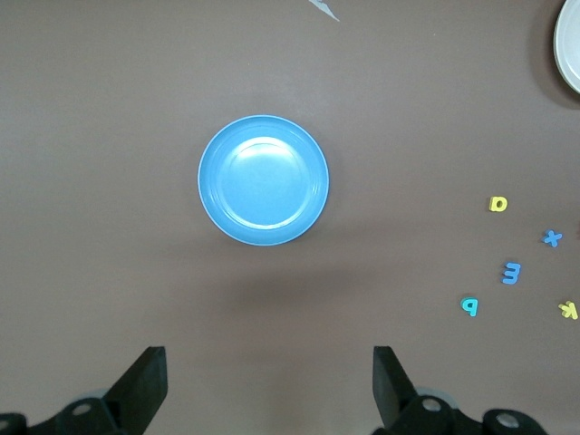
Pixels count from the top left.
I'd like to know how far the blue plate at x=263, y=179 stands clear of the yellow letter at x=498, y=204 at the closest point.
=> about 10.5 inches
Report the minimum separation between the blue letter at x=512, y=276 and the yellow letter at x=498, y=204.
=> about 3.6 inches
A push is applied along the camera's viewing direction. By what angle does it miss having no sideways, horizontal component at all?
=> about 9°
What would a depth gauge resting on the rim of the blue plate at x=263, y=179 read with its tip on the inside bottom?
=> about 0.6 inches
